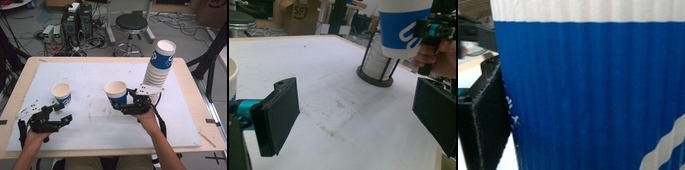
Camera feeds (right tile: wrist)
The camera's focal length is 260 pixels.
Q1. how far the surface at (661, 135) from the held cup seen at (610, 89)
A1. I get 0.02 metres.

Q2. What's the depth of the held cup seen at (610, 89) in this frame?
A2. The held cup seen at (610, 89) sits about 0.06 metres away.

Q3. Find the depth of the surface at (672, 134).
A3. Roughly 0.07 metres.

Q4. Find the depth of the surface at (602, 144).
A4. Maybe 0.07 metres.

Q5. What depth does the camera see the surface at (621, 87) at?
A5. Approximately 0.06 metres.

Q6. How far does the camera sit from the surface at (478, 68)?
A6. 0.50 metres from the camera.

